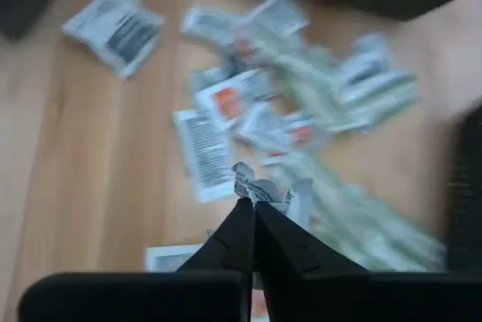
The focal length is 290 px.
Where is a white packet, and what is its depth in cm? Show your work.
Pixel: (204, 143)
Opposite edges: (196, 111), (219, 198)
Size in the image = √((219 - 196)² + (198 - 111)²) = 90 px
Real size ≈ 6.1 cm
Distance = focal length · real size / size in the image = 290 · 6.1 / 90 = 19.7 cm
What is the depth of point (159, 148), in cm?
19.1
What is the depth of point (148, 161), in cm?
18.8
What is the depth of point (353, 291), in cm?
3.9
